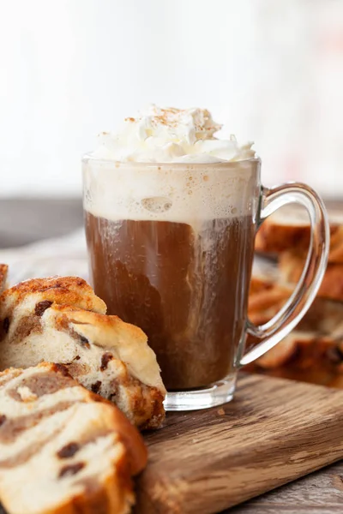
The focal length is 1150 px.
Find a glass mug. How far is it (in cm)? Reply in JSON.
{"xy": [192, 264], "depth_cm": 50.7}
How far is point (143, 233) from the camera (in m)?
0.50
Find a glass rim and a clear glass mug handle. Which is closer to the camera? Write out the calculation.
Glass rim: pixel (169, 164), depth ~ 49.2 cm
Clear glass mug handle: pixel (308, 273), depth ~ 55.2 cm
Compare the depths: 49.2 < 55.2
Answer: glass rim
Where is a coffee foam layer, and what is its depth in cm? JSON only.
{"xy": [171, 191], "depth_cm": 49.6}
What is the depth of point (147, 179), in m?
0.50
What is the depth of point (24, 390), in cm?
44.0
